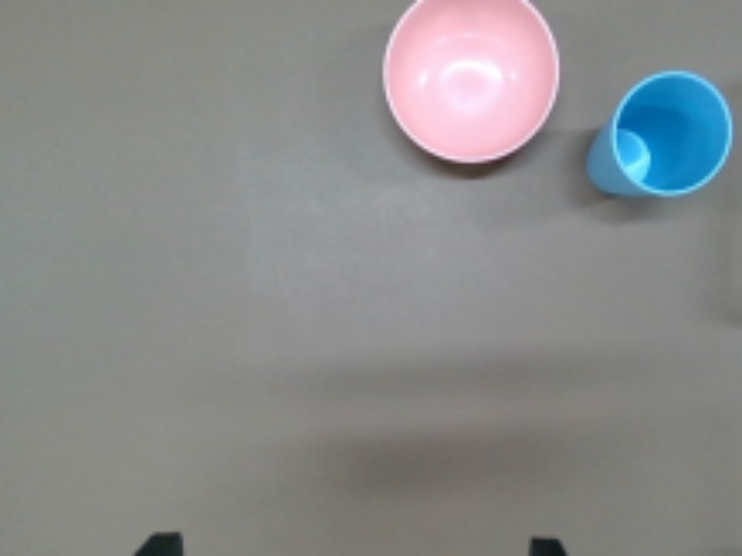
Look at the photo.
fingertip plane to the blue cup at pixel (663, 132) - 33.0 cm.
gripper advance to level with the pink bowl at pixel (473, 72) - 35.3 cm.
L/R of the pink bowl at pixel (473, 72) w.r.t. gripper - Right.
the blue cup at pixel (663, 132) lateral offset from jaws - Right by 22.6 cm.
